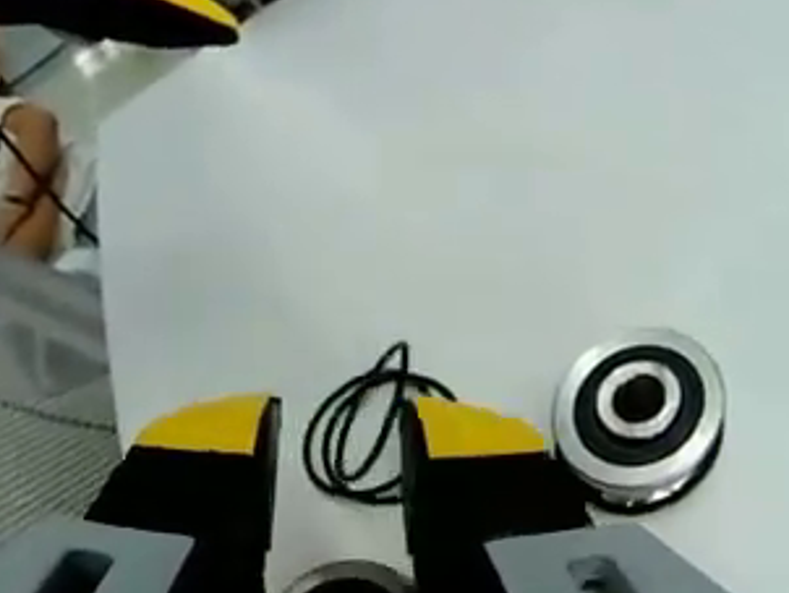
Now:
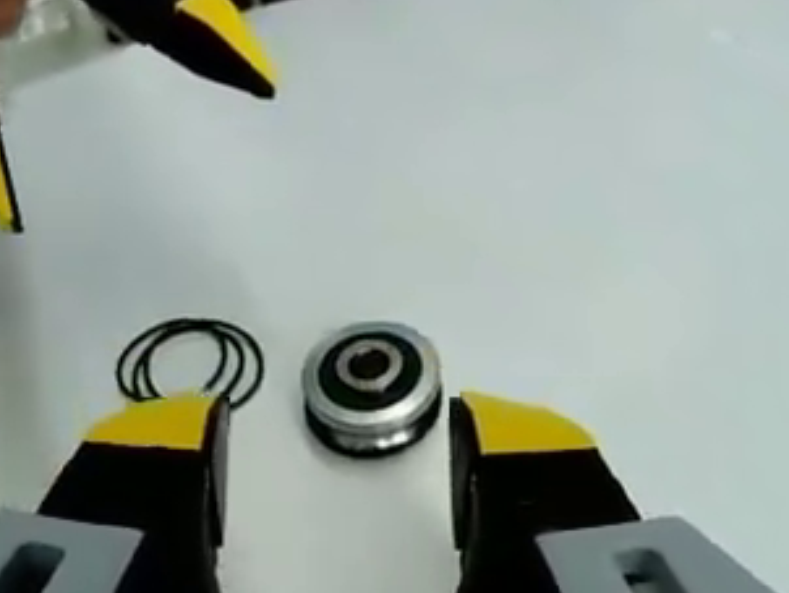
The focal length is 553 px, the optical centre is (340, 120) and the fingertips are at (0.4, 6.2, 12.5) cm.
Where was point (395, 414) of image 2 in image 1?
[678, 459]
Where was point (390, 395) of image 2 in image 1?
[667, 441]
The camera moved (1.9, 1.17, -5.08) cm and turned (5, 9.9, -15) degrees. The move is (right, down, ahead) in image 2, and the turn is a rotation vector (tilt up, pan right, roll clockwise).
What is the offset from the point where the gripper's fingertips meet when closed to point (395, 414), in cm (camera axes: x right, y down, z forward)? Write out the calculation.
Match in image 1: (678, 459)
Lens distortion: too large to triangulate
Estimated depth: about 13.8 cm
Right of the camera: about 1.5 cm
Down from the camera: about 8.2 cm
From the fingertips = (right, down, depth) - fingertips = (1.5, 8.2, 13.8) - (0.4, 6.2, 12.5) = (1.1, 2.0, 1.3) cm
Between the fingers? no
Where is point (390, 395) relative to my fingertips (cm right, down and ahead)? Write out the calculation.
Match in image 1: (667, 441)
Lens distortion: too large to triangulate
Estimated depth: about 14.3 cm
Right of the camera: about 1.4 cm
Down from the camera: about 7.8 cm
From the fingertips = (right, down, depth) - fingertips = (1.4, 7.8, 14.3) - (0.4, 6.2, 12.5) = (1.0, 1.6, 1.8) cm
Between the fingers? no
